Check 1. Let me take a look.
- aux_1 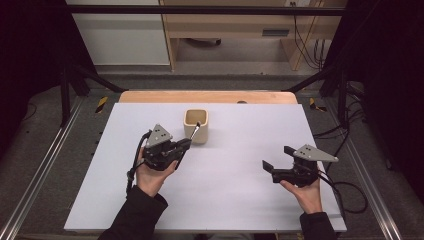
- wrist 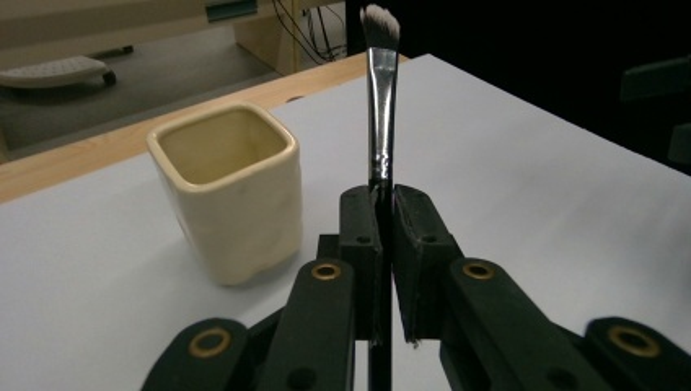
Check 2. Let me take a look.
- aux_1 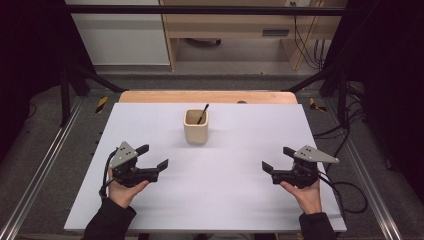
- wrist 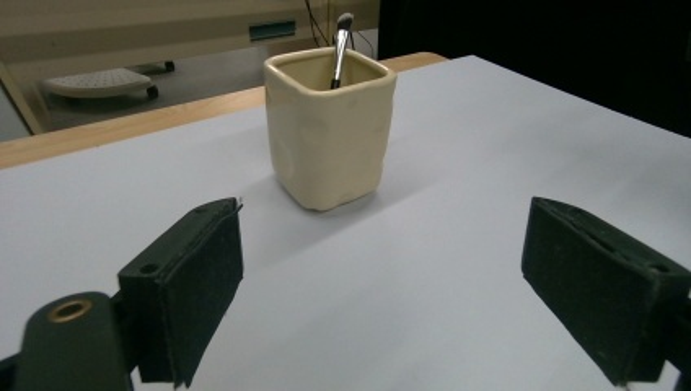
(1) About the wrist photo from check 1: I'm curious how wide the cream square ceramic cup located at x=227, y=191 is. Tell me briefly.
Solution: Maybe 81 mm.
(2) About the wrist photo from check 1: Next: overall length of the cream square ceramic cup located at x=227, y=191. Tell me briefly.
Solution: 126 mm end to end.
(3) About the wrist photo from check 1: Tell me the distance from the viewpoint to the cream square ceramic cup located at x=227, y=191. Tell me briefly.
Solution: Approximately 203 mm.
